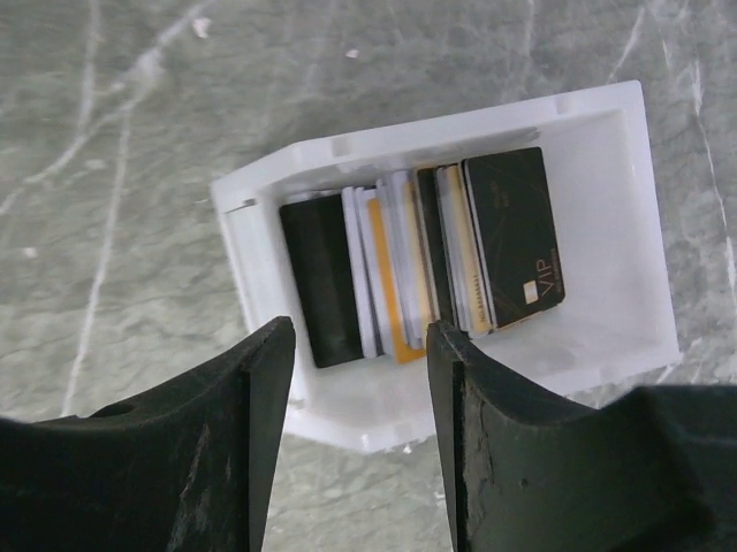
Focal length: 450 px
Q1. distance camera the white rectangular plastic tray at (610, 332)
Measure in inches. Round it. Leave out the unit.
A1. 8

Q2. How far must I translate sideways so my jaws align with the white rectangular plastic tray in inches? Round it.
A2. right: 4

